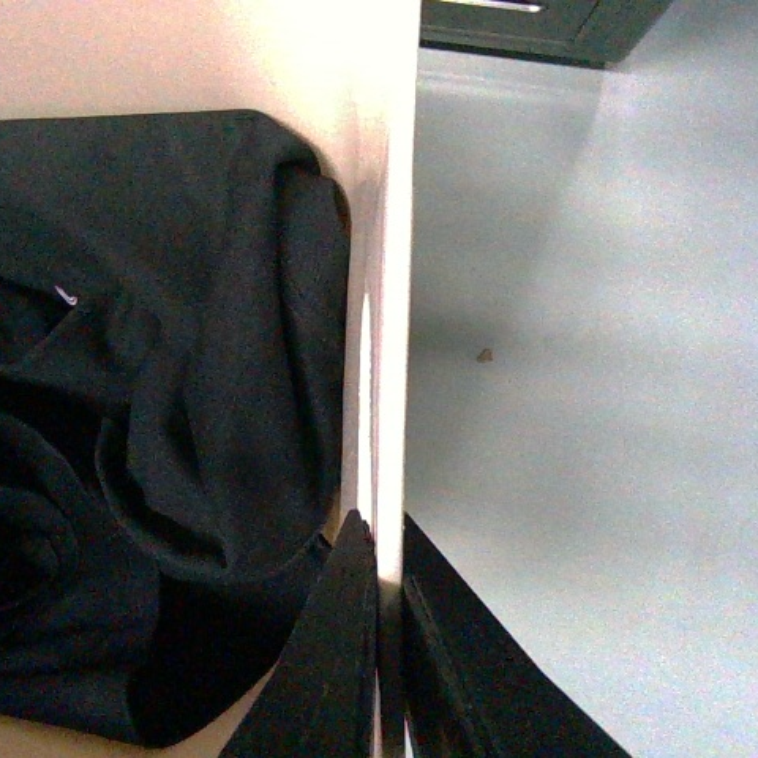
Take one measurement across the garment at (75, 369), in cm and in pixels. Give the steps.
Physical size ≈ 23.6 cm
Opposite edges: (75, 119), (75, 727)
Size in the image = 727 - 119 = 608 px
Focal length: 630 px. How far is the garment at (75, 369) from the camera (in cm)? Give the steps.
Depth = focal length · physical size / size in the image = 630 · 23.6 / 608 = 24.5 cm
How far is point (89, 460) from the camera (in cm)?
27.3
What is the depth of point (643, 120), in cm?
34.8
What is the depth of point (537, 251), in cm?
34.9
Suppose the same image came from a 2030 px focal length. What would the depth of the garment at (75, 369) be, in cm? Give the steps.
Depth = focal length · physical size / size in the image = 2030 · 23.6 / 608 = 78.8 cm
